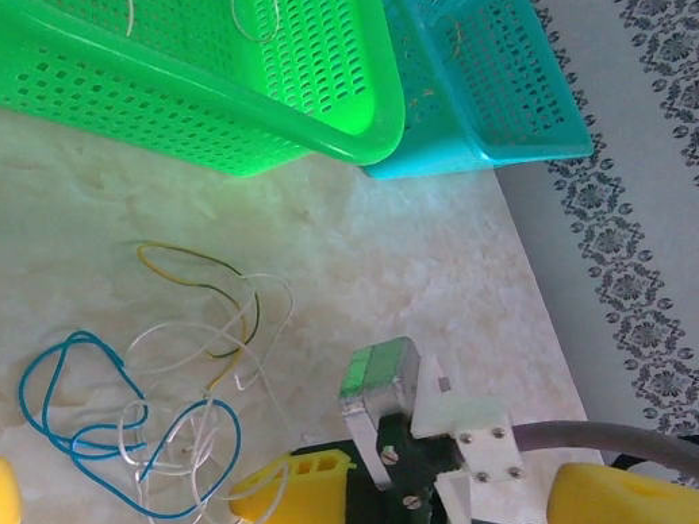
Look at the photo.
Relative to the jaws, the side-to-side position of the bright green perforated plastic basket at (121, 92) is 7 centimetres left.
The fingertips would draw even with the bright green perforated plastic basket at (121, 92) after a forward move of 17 centimetres.
